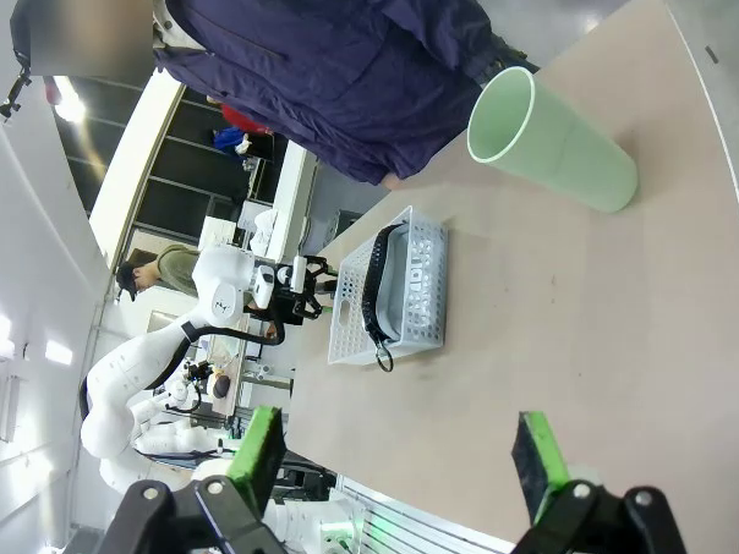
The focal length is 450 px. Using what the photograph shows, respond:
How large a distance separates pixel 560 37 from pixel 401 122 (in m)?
1.322

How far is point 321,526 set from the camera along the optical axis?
3.177 feet

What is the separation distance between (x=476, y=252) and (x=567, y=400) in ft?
0.811

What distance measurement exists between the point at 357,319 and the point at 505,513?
1.477 ft

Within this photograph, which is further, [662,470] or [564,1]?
[564,1]

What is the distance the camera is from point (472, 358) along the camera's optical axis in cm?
53.4

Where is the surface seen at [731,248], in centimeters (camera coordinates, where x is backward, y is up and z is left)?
(-26.4, 2.4, -28.0)

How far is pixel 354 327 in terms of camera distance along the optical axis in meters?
0.790

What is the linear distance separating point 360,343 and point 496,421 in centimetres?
33.3

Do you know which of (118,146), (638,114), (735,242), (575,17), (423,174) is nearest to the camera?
(735,242)

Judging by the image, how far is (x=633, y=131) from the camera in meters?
0.374

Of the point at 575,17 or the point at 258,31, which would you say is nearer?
the point at 258,31

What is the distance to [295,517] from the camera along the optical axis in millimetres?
984

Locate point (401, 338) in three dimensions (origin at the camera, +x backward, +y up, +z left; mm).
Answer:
(-578, -80, -43)

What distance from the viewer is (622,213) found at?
37.5 centimetres

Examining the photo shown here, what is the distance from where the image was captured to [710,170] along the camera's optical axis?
0.942 feet

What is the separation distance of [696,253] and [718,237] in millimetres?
25

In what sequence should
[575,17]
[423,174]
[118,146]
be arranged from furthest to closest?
[118,146], [575,17], [423,174]

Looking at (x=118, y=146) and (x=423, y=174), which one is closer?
(x=423, y=174)

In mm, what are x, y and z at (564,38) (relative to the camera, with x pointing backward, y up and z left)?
(-1509, 969, -790)

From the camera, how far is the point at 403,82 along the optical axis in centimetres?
64.5

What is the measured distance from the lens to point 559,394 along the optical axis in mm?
398

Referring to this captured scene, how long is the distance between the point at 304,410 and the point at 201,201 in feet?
15.071
